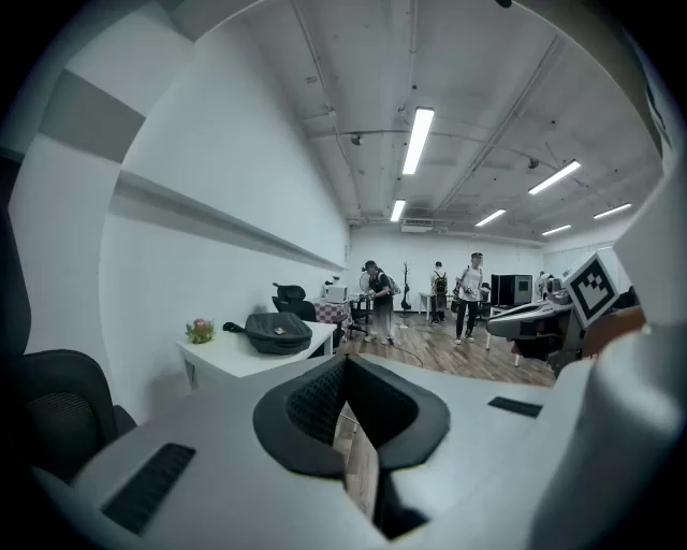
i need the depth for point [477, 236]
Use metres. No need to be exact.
4.6
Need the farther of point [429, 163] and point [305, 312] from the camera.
point [429, 163]
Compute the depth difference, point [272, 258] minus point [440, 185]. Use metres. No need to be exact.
-1.6
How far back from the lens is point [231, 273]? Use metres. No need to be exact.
1.1
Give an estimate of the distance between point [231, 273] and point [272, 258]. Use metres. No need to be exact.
0.6
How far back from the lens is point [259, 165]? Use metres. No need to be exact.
1.1
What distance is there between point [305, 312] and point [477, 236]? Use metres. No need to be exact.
6.1
